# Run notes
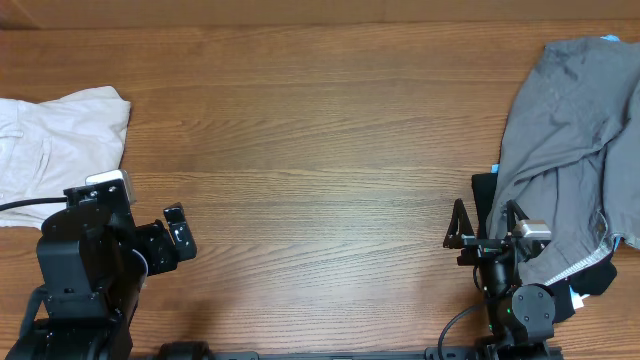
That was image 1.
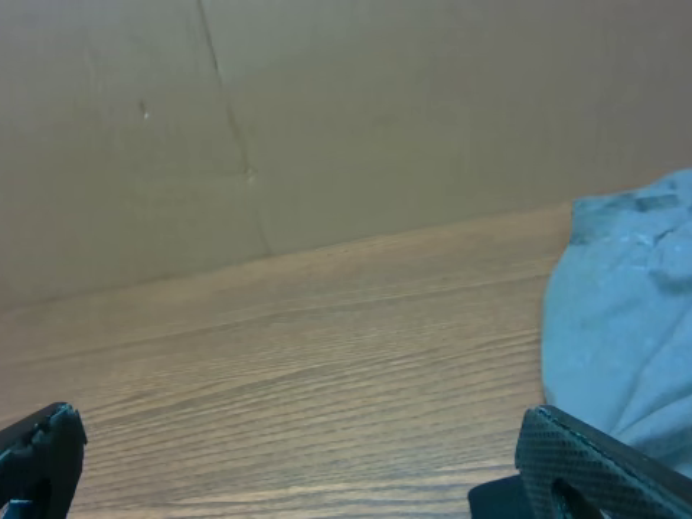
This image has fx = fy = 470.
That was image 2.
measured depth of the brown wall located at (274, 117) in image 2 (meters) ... 0.556
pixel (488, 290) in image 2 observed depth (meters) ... 0.473
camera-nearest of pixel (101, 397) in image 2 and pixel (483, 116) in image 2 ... pixel (101, 397) in image 2
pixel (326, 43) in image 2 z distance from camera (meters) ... 0.524
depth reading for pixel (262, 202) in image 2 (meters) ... 0.603
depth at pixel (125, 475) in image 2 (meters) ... 0.334
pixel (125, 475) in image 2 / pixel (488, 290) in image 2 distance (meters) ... 0.357
